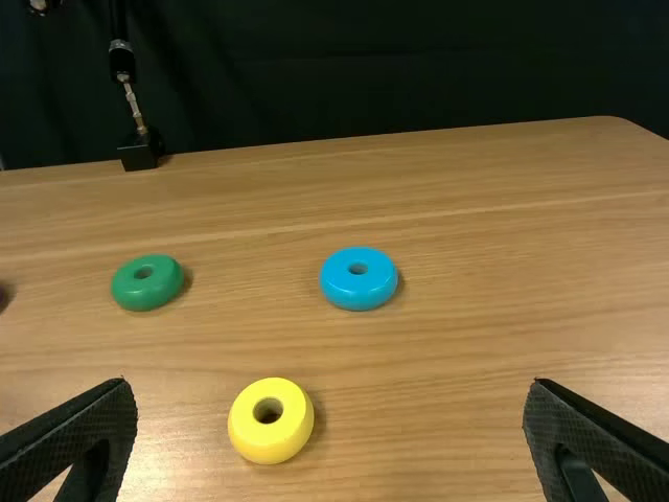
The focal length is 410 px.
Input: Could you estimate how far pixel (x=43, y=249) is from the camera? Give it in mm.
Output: About 419 millimeters.
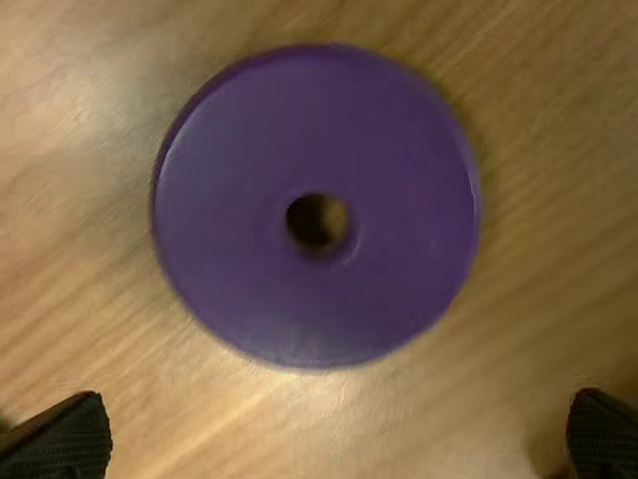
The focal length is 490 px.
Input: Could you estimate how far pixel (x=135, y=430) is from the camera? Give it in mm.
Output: About 146 millimeters.
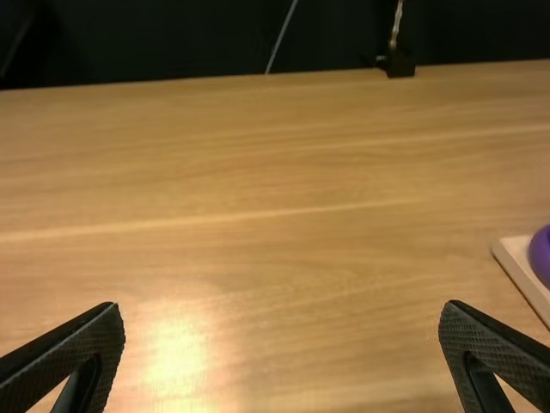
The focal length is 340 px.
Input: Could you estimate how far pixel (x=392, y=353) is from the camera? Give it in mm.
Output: About 214 millimeters.
